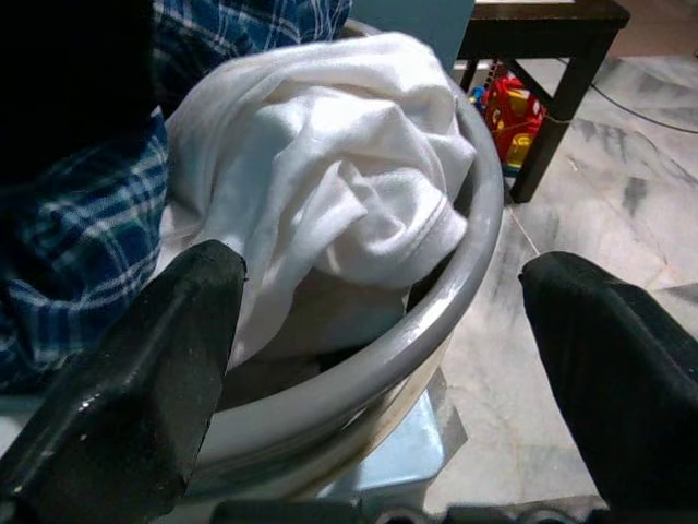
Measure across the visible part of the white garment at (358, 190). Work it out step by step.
True span ≈ 13.0 cm
Opposite edges: (170, 224), (469, 170)
Apparent span = √((469 - 170)² + (224 - 170)²) = 304 px
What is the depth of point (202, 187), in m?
0.156
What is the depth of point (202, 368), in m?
0.078
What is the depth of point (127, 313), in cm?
7.0
